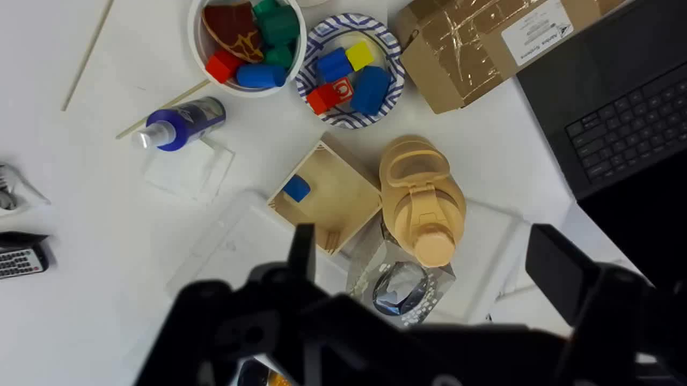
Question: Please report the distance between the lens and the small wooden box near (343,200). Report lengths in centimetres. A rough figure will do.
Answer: I'd estimate 63 cm.

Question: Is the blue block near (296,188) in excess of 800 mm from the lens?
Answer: No

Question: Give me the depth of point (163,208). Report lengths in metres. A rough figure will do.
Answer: Roughly 0.66 m from the viewpoint.

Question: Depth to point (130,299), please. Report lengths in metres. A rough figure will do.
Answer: The depth is 0.73 m.

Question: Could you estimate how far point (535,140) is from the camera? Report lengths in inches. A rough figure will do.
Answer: Looks like 23 in.

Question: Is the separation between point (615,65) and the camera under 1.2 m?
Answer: Yes

